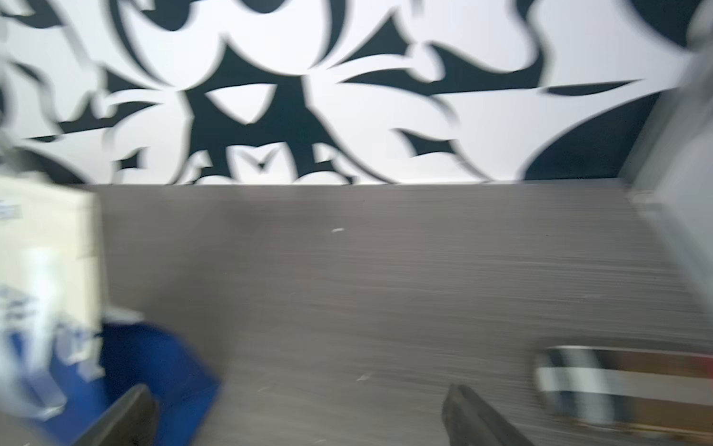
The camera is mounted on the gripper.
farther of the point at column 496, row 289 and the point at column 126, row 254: The point at column 126, row 254
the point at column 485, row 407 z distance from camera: 86 mm
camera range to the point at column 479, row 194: 512 mm
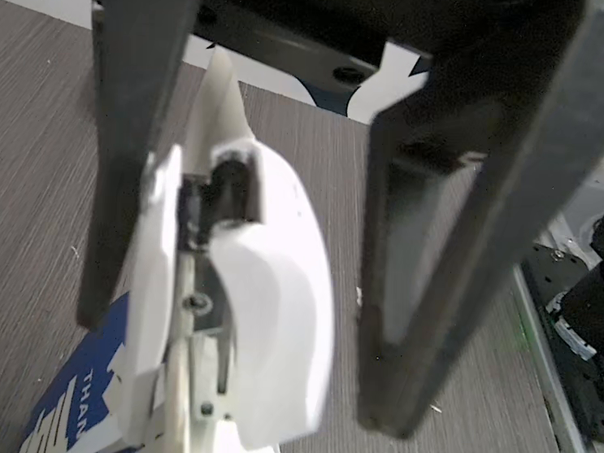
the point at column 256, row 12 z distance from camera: 120 mm
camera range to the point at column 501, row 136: 101 mm
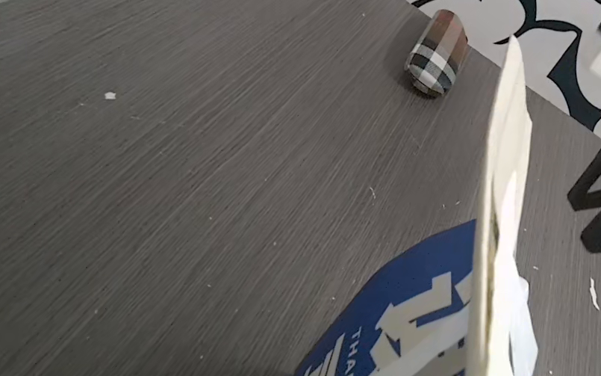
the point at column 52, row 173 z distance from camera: 391 mm
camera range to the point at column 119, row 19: 498 mm
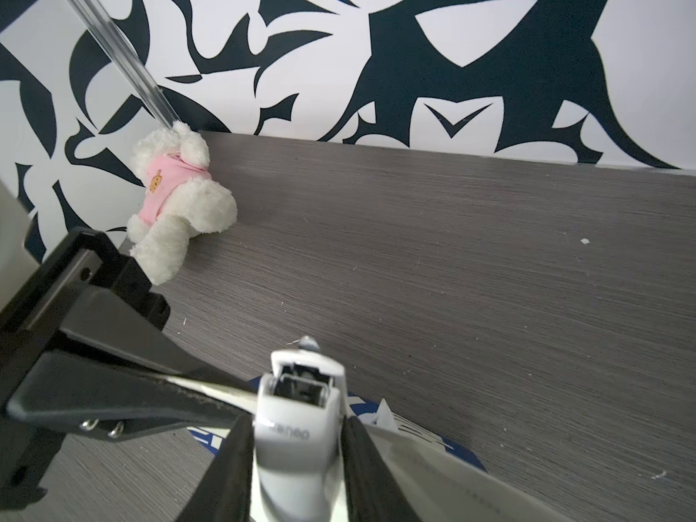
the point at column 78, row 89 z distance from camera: 454 mm
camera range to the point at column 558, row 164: 430 mm
